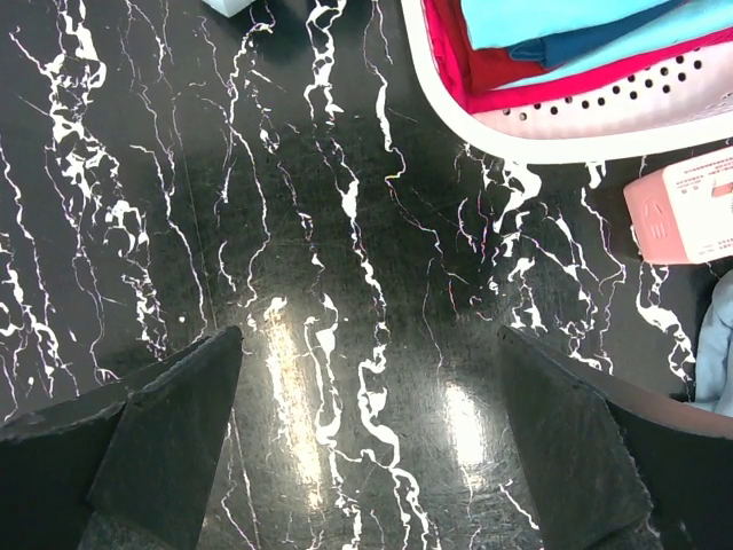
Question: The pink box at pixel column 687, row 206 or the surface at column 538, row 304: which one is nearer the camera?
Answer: the pink box at pixel column 687, row 206

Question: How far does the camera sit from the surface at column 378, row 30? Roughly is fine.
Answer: roughly 328 mm

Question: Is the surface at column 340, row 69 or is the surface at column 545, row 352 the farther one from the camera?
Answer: the surface at column 340, row 69

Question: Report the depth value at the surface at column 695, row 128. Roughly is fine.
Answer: roughly 227 mm

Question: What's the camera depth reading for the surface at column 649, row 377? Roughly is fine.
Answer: roughly 324 mm

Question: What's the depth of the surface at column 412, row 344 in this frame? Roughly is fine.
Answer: roughly 344 mm

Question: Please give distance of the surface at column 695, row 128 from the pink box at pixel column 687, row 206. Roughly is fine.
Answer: roughly 48 mm

